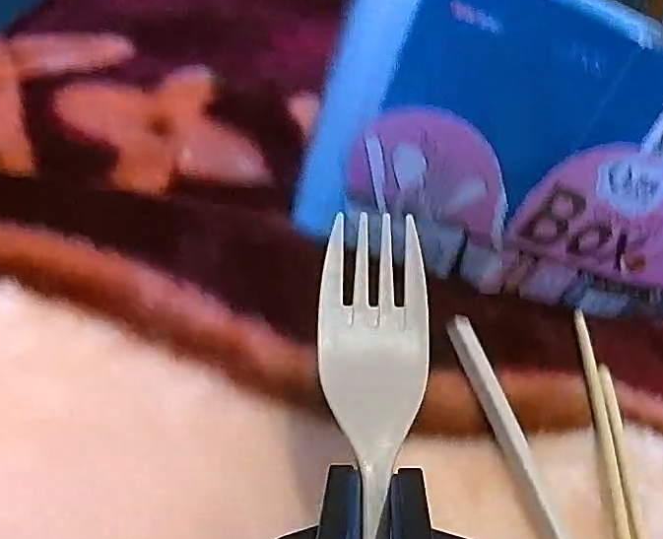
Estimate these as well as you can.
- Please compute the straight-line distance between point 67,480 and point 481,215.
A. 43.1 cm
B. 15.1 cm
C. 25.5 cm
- B
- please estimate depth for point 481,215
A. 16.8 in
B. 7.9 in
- B
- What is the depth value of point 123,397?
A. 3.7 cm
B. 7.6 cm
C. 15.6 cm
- C
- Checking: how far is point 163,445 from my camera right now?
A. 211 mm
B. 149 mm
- B
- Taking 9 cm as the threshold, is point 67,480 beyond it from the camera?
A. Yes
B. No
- A
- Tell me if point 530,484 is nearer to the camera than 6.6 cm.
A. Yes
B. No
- B
